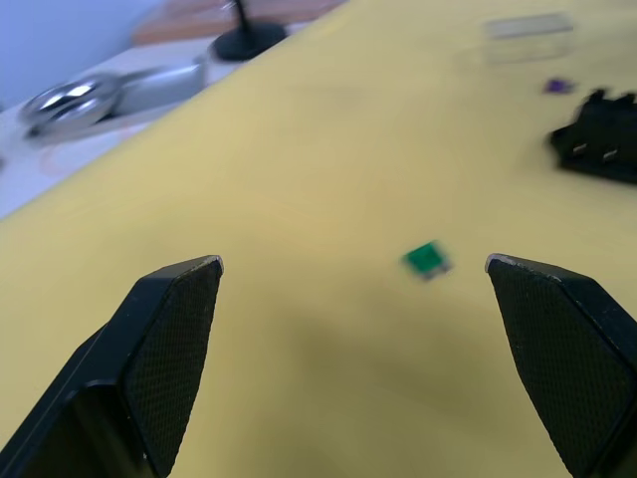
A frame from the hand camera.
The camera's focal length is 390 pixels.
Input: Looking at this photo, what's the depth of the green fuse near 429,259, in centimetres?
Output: 19.9cm.
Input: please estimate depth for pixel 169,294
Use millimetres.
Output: 70mm.
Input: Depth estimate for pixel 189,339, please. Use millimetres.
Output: 78mm.
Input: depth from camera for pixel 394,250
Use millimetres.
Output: 208mm.
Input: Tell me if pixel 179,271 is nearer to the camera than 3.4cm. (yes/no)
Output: No.
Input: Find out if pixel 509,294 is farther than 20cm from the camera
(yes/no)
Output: No.
